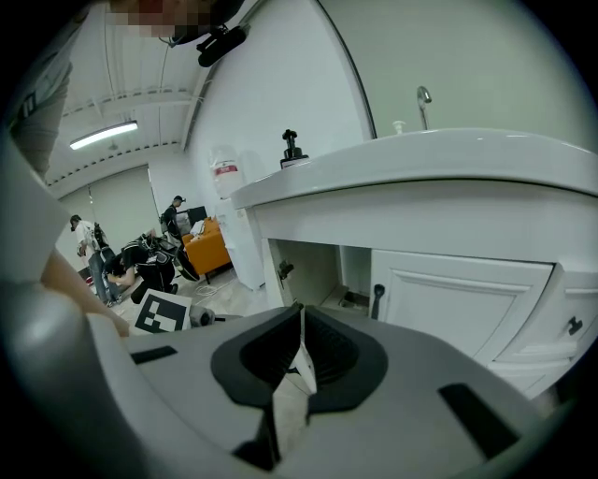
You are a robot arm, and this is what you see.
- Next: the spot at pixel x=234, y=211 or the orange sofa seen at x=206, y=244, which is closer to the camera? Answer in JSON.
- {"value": "spot at pixel x=234, y=211"}
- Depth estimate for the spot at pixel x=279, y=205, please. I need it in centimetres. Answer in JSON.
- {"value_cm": 30.1}
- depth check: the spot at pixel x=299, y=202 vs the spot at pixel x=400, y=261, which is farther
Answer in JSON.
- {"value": "spot at pixel x=299, y=202"}
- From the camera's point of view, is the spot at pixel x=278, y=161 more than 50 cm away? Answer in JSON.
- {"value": true}
